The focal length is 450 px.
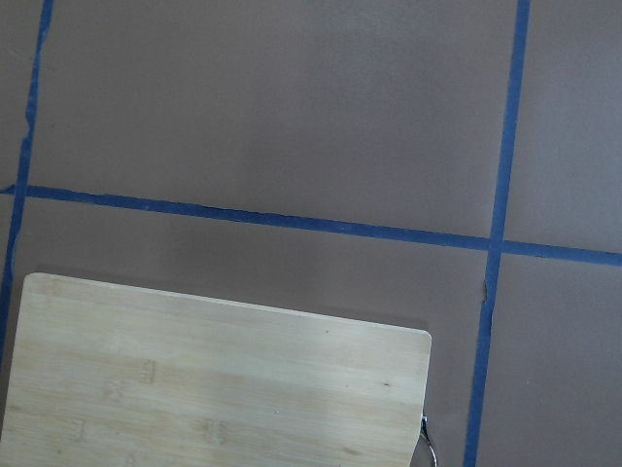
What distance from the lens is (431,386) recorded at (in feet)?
1.190

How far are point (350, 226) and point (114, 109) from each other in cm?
22.8

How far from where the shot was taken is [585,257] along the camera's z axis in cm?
36.1

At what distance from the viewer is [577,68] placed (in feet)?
1.202

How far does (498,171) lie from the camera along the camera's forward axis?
14.46 inches

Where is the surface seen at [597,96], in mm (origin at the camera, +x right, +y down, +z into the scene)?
(234, -110, 365)

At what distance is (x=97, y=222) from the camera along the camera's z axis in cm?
38.5

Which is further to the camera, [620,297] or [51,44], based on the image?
[51,44]

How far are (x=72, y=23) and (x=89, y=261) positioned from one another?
21.0cm

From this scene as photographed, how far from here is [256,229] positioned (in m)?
0.377

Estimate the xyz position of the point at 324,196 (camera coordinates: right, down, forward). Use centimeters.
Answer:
(1.1, -3.0, 37.5)

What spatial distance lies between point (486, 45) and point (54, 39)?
1.225 feet

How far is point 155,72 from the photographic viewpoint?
0.388 m

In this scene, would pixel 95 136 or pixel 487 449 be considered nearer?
pixel 487 449

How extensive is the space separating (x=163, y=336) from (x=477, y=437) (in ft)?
0.873

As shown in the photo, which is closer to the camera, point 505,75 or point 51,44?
point 505,75

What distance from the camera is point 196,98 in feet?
1.264

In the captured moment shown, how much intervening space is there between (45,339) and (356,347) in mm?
256

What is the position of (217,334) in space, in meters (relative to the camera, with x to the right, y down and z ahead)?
(-0.076, 0.083, 0.363)

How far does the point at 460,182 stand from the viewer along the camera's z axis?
369 mm

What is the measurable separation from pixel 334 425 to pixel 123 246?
9.01 inches
